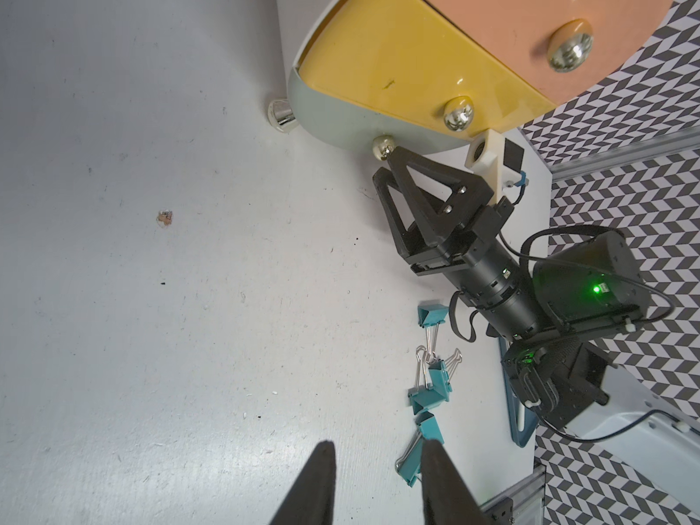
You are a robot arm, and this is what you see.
Which of these two is further from the camera: the spot at [184, 382], the spot at [610, 495]?
=> spot at [610, 495]
what is distance of the spot at [206, 223] to the camera
I need it in millimetres. Just the number.
=> 245
Given 360 millimeters, is the spot at [102, 495] nearer the camera than that? True or false?
=> true
Tell me the distance from the viewpoint to the spot at [175, 358]. I need it in millimetres. Just the number.
=> 225
Say the depth of the spot at [359, 125]. I need it in millimetres. Just the number.
=> 242
Checking: how far is the spot at [37, 97] from my camera right now? I need it in millimetres. Just the number.
=> 193
